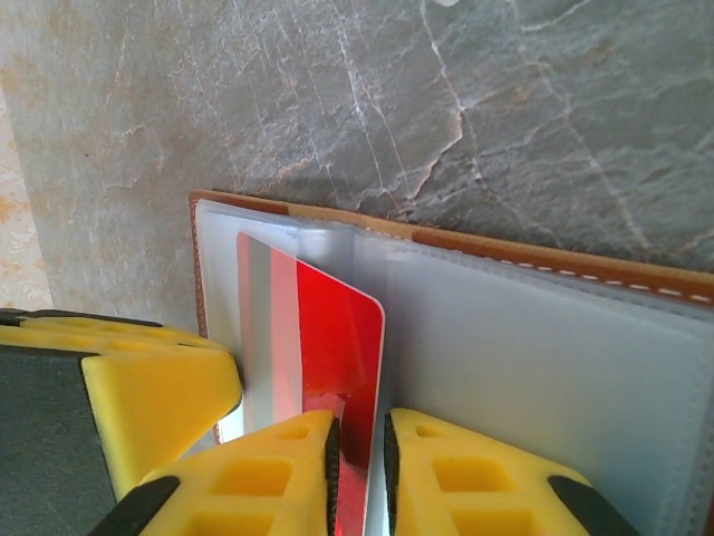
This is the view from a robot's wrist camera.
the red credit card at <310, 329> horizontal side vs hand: left
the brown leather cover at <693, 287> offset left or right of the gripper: right 4.2 centimeters
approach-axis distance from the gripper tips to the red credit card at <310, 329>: 1.1 centimeters
